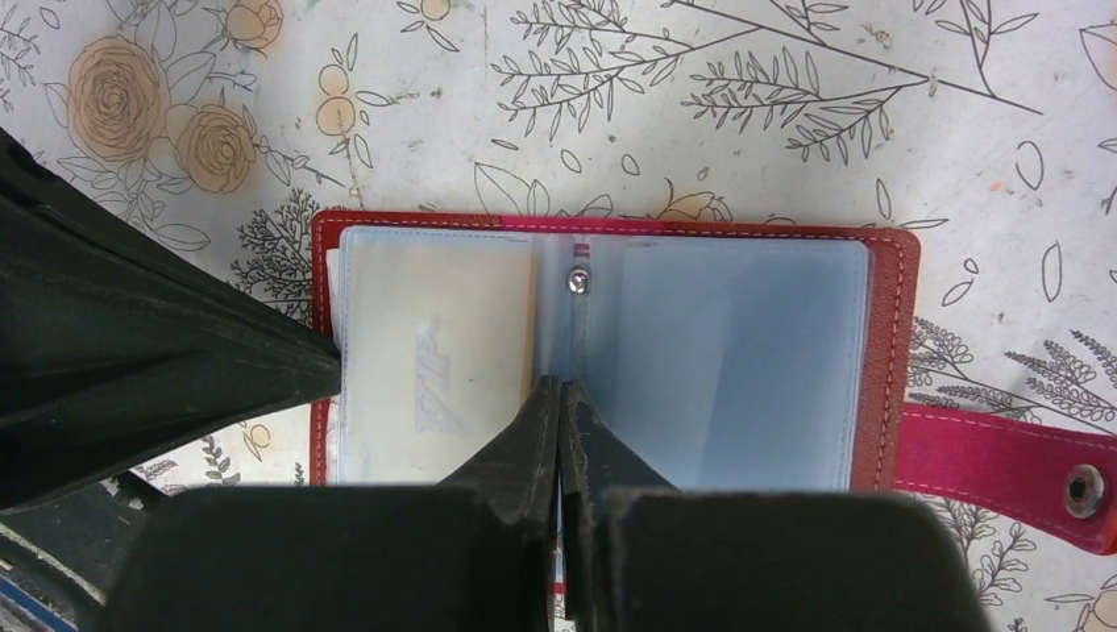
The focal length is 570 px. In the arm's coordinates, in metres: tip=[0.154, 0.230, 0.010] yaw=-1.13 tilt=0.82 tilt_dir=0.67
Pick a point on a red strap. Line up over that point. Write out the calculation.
Red strap: pixel (991, 461)
Going straight down, the gripper lands at: (564, 389)
Error right in the image ≈ 0.102 m
Error up in the image ≈ -0.014 m
Image right, in the arm's axes = (cos(yaw), sin(yaw)) = (cos(-1.13), sin(-1.13)) = (0.427, -0.904)
Image up, in the arm's axes = (-sin(yaw), cos(yaw)) = (0.904, 0.427)
Move = error right * image right + error up * image up = 0.102 * (0.427, -0.904) + (-0.014) * (0.904, 0.427) = (0.031, -0.098) m
New position = tip + move = (0.154, 0.230) + (0.031, -0.098) = (0.185, 0.132) m
Length of the move = sqrt(0.031^2 + (-0.098)^2) = 0.103 m
Lined up to begin with (within 0.02 m)? 0.103 >= 0.02, so no
